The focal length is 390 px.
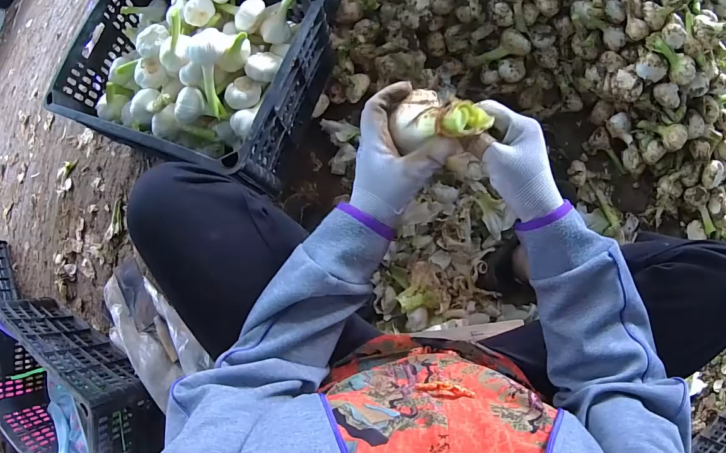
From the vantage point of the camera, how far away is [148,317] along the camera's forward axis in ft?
2.343

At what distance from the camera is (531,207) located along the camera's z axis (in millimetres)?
328

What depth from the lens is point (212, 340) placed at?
40.2 centimetres

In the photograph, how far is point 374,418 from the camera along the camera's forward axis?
24.9 cm

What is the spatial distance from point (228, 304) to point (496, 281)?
1.609ft

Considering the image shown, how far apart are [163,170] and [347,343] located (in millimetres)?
300

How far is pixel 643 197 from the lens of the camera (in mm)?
698

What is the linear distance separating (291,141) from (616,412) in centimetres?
64.6

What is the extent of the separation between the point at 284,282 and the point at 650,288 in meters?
0.404

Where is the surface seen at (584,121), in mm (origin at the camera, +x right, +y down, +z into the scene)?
(491, -241, 748)

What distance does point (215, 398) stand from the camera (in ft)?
0.940

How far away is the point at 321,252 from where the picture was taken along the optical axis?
1.168 feet

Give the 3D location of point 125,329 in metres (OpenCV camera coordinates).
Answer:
(-0.510, 0.212, 0.693)

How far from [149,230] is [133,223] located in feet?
0.081

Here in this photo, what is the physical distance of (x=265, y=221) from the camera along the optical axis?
0.414 metres

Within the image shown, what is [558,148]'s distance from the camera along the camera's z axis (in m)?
0.752

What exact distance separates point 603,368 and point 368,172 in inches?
11.81

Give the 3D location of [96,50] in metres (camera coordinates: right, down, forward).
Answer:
(-0.577, -0.371, 0.617)
